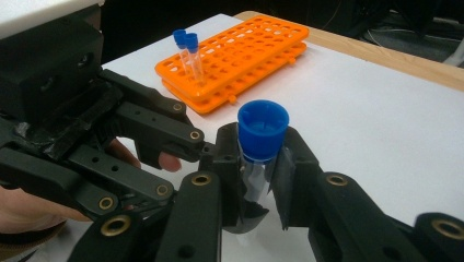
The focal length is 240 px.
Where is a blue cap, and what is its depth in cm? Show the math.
Pixel: (263, 116)
Edges: (263, 100), (263, 161)
Apparent span = 161 - 100 = 61 px
Actual span: about 2.1 cm
Depth = focal length * actual span / apparent span = 240 * 2.1 / 61 = 8.3 cm
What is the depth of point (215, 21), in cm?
59.0
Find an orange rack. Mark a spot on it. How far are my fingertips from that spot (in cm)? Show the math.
Where the fingertips would meet: pixel (250, 144), depth: about 11.2 cm
Orange rack: pixel (250, 50), depth: about 37.1 cm
Forward = object depth - fingertip depth = 37.1 - 11.2 = 25.9 cm
Right of the fingertips: about 2.0 cm
Down from the fingertips: about -13.1 cm
Distance = sqrt(forward^2 + right^2 + down^2) = sqrt(25.9^2 + 2.0^2 + (-13.1)^2) = 29.1 cm
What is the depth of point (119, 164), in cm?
11.2
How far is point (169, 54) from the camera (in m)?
0.50
